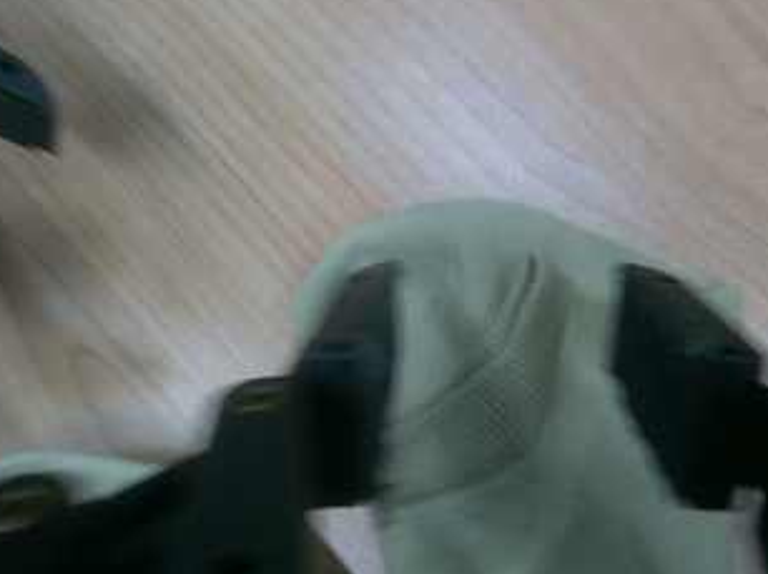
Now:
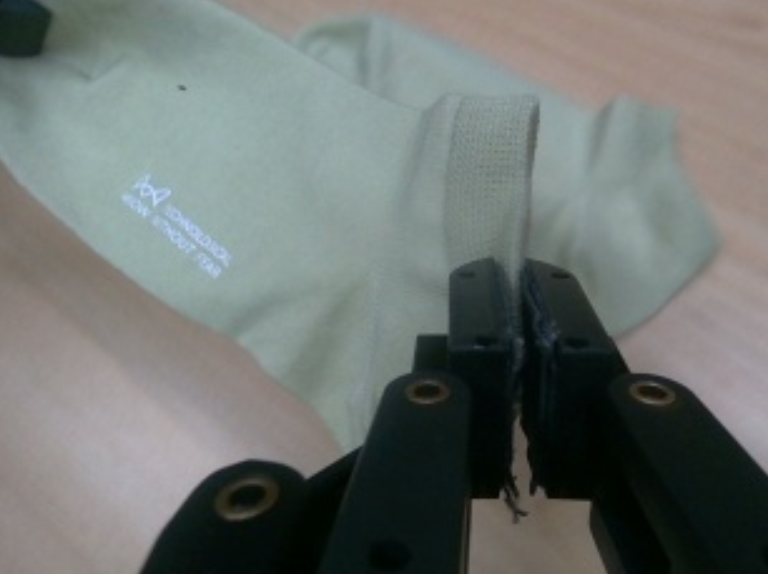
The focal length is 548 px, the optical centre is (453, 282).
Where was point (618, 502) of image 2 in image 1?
on the gripper
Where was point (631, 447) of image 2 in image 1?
on the gripper
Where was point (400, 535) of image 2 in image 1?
on the gripper
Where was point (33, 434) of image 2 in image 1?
out of view
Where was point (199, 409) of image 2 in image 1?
out of view
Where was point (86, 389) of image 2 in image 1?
out of view
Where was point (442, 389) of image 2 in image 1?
on the gripper
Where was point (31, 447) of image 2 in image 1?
out of view
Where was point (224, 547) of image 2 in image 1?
on the gripper
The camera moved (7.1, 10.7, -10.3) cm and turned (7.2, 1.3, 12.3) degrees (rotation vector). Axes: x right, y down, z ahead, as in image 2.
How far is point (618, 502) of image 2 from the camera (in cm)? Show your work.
Same point in image 1: it moves with the camera, so can't triangulate
Depth ~ 7.1 cm
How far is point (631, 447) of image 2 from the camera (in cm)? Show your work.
Same point in image 1: it moves with the camera, so can't triangulate
Depth ~ 6.3 cm
